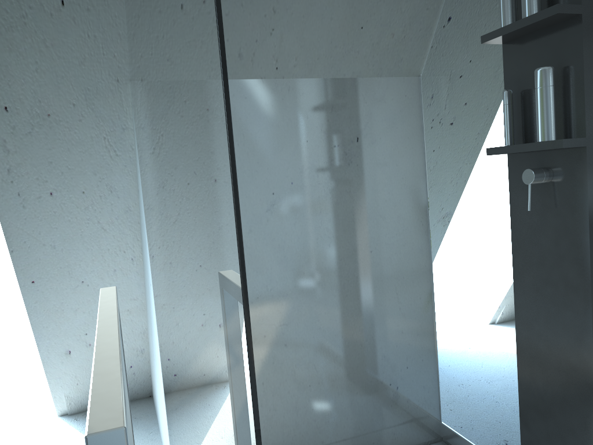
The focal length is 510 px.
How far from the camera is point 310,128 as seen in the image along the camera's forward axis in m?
1.73

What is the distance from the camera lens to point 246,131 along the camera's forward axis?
165 cm

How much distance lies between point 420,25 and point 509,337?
1050 mm

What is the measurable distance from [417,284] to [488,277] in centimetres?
32

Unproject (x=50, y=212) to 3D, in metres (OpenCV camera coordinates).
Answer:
(-0.83, -0.03, 1.72)

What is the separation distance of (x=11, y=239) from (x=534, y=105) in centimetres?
167

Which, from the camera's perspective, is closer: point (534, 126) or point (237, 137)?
point (534, 126)

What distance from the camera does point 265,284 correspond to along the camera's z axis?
1703 mm

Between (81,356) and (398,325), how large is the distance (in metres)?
1.37

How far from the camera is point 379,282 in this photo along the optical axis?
6.07ft

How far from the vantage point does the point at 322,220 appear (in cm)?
176

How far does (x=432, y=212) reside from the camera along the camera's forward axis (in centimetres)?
188

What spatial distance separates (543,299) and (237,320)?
1.15m

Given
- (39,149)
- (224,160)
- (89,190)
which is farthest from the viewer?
(89,190)

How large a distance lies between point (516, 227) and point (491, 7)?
2.11ft

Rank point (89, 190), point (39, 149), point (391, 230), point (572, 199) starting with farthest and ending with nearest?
1. point (391, 230)
2. point (89, 190)
3. point (39, 149)
4. point (572, 199)

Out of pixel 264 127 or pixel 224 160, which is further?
pixel 264 127

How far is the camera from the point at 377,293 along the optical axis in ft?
6.07

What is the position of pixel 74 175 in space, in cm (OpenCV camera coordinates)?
(-72, -15, 166)

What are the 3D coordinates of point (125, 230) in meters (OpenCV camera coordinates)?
(-0.62, 0.03, 1.87)

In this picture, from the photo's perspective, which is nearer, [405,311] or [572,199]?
[572,199]

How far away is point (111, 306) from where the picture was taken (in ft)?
2.66

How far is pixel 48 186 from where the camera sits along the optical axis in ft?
5.44
